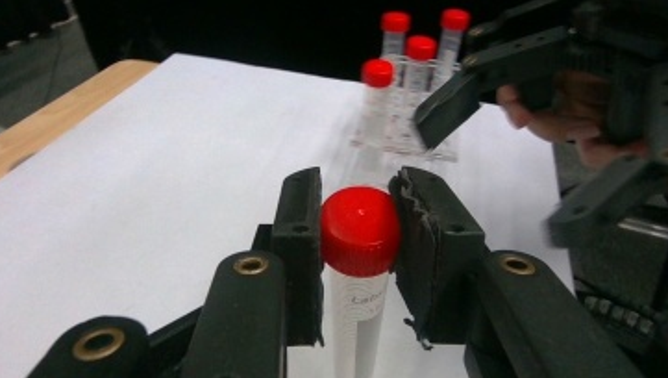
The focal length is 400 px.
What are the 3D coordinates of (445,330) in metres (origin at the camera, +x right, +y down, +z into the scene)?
(0.022, 0.028, 0.081)

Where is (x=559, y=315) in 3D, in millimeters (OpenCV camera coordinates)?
(33, 18, 59)

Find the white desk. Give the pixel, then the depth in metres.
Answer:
(115, 197), 0.353 metres

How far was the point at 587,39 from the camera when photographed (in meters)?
0.192

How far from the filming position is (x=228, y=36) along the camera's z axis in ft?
3.875

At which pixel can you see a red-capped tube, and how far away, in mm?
(356, 308), 111 mm

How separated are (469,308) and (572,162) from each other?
1.594 m

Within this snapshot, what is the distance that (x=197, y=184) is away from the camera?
36.9 cm

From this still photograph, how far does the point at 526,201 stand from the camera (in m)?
0.364

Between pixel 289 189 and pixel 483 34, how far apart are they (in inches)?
6.99

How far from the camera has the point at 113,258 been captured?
0.304m

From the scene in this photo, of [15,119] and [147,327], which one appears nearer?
[147,327]

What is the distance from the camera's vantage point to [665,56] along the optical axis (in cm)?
16.9

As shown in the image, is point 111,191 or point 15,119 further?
point 15,119

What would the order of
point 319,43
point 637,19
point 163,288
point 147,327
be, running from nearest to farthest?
point 637,19 < point 147,327 < point 163,288 < point 319,43

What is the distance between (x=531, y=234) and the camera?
0.335 meters

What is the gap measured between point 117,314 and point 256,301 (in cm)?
25.7

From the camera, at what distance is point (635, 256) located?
1146 mm

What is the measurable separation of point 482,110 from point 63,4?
2.545 metres
